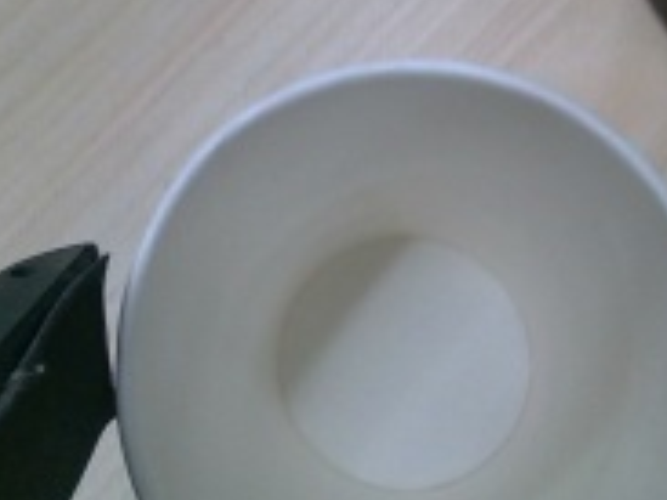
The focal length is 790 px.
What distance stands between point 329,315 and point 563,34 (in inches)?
3.31

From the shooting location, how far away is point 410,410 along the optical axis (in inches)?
5.80

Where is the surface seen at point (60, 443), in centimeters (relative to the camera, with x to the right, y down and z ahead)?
(-2.7, 1.9, 7.9)

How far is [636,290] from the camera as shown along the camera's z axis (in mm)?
98

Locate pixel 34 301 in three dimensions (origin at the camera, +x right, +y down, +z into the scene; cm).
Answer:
(-3.0, 0.5, 7.9)

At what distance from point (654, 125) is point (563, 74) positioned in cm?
2.3

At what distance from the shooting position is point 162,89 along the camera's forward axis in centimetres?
18.0

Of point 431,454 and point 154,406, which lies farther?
point 431,454

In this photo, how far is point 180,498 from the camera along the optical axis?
0.286ft

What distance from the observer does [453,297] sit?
0.148 meters

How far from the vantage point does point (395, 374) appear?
0.149m

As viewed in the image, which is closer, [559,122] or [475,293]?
[559,122]

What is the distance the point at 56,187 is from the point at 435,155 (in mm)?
106

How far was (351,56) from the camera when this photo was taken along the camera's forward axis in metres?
0.179

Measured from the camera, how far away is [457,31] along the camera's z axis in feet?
0.586

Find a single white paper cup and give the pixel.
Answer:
(424, 385)

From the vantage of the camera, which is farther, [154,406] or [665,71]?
[665,71]

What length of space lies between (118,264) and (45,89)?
4.5 cm
